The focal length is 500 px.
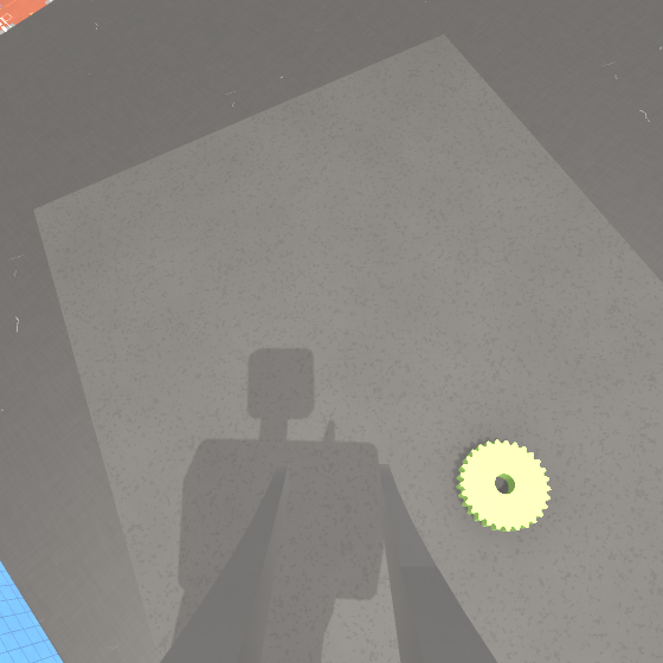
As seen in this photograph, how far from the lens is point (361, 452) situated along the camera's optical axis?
296 mm

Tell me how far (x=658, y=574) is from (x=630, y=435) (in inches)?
2.83

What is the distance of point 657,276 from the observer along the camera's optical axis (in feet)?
1.06

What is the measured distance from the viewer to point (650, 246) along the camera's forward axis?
0.33 m

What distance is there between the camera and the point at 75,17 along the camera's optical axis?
1.575ft

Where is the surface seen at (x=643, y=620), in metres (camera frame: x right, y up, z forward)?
(0.157, -0.145, 0.252)

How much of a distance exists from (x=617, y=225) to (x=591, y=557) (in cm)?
21.3

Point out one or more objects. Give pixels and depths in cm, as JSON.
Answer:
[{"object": "gear", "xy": [517, 481], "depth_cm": 26.8}]

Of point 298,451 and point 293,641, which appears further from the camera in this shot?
point 298,451

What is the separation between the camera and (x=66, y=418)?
0.32 meters

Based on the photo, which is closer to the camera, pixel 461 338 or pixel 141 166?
pixel 461 338

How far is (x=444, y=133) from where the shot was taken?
0.38m

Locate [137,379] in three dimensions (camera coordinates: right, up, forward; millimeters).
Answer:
(-126, -31, 327)

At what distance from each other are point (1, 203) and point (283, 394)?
0.932ft

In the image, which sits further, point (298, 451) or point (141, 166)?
point (141, 166)

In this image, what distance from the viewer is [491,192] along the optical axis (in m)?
0.36

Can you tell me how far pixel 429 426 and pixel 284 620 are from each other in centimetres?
13.2

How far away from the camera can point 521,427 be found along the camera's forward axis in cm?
29.4
